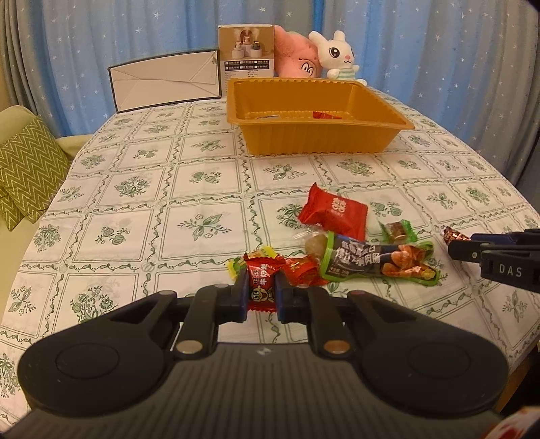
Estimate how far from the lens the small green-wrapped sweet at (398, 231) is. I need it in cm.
It's roughly 22.3 cm from the lens.

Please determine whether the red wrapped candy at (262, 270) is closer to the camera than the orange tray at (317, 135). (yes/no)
yes

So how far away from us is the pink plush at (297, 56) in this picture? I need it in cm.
The pink plush at (297, 56) sits about 55.5 cm away.

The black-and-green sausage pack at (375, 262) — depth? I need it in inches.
About 7.5 in from the camera.

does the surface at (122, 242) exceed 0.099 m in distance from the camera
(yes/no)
yes

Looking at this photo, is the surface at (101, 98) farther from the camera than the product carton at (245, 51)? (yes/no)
yes

